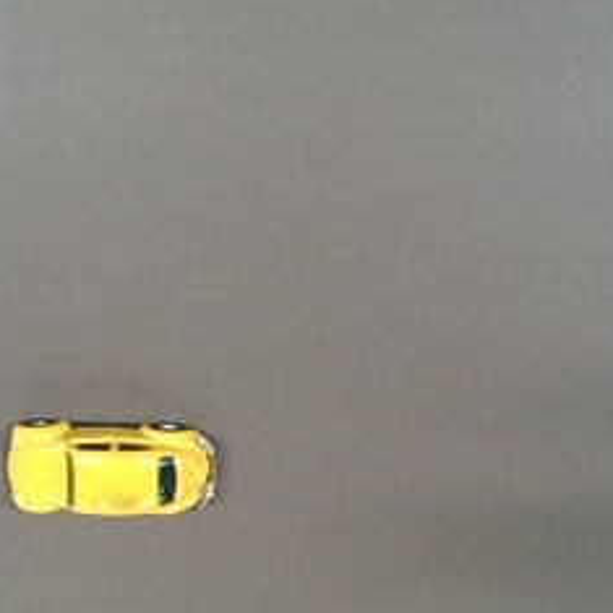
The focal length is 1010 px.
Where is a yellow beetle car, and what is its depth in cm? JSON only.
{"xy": [108, 468], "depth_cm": 51.4}
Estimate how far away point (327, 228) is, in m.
0.523
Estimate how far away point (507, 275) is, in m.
0.525
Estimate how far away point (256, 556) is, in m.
0.556
